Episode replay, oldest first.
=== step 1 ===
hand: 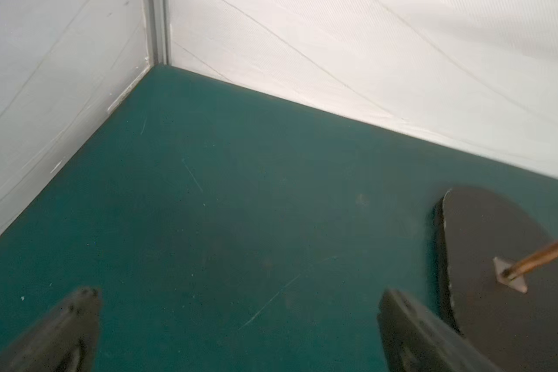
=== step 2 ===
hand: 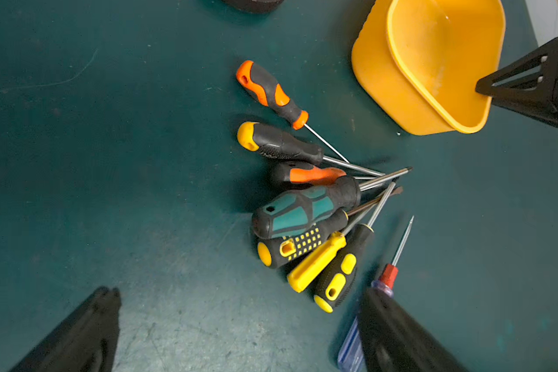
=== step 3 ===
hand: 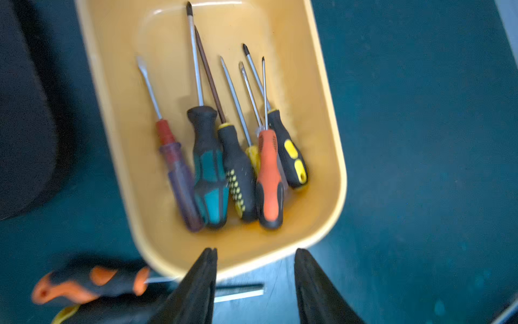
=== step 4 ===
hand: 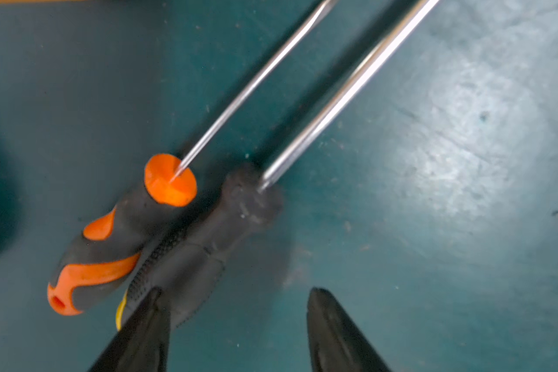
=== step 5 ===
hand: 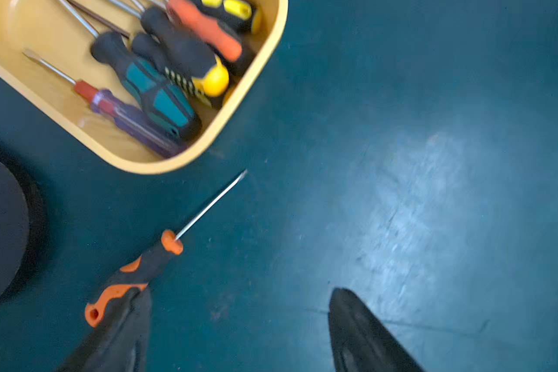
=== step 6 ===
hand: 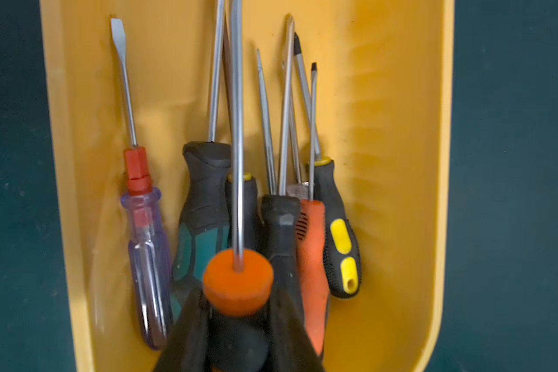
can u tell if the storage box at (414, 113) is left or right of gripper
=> right
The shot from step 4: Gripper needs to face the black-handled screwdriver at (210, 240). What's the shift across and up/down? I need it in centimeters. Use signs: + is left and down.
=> +1.0, -1.6
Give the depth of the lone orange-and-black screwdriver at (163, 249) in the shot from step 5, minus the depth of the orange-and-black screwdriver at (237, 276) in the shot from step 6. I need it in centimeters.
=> 13.6
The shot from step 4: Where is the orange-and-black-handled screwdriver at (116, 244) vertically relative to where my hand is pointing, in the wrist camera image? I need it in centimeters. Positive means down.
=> -1.0
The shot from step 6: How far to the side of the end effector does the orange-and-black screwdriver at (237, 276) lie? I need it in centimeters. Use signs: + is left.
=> +0.1
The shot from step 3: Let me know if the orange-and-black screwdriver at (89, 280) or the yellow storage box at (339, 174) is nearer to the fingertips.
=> yellow storage box
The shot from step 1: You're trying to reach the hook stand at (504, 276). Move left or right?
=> right
